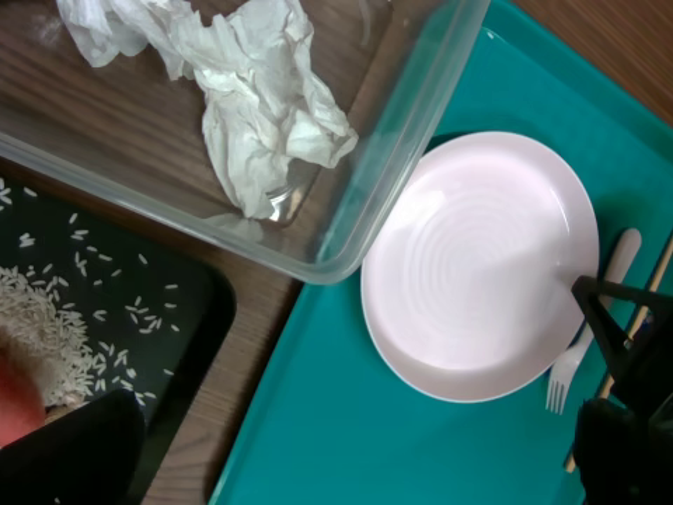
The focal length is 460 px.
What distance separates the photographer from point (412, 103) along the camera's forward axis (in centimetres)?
20.0

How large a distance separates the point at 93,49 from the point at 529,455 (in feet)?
1.356

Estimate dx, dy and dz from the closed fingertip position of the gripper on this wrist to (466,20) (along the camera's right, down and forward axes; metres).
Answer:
(0.052, -0.134, 0.098)

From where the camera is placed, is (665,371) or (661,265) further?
(661,265)

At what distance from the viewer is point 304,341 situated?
0.300m

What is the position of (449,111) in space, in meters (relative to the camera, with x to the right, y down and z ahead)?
(0.076, -0.095, 0.303)

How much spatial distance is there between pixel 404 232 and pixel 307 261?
0.376 ft

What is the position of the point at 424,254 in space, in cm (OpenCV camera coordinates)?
(6.0, 0.1, 30.9)

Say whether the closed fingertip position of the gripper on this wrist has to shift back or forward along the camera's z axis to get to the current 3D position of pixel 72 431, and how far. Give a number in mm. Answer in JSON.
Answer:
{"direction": "back", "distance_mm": 19}

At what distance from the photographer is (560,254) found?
338 mm

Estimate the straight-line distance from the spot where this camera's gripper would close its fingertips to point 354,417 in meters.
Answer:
0.238

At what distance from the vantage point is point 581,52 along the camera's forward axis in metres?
0.324

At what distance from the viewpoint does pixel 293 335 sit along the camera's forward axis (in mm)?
295

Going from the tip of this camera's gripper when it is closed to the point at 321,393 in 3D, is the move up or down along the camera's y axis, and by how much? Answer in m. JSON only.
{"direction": "down", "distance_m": 0.061}

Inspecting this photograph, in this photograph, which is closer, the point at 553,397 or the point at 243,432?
the point at 243,432

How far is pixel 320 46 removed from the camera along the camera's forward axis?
27.4 cm

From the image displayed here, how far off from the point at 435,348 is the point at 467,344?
2.7cm

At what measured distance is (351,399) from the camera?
31.6cm

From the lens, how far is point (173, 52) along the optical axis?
0.730 feet

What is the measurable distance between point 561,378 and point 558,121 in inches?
7.89

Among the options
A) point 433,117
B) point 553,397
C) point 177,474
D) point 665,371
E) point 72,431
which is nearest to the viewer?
point 72,431

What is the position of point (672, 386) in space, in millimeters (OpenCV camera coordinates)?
(187, 74, 241)

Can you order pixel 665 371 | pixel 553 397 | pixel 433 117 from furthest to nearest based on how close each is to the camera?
pixel 553 397 → pixel 665 371 → pixel 433 117

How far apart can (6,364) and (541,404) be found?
36.8 cm

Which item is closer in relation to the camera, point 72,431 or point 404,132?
point 72,431

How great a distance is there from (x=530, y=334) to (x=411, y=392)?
0.339 ft

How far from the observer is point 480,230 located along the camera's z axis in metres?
0.318
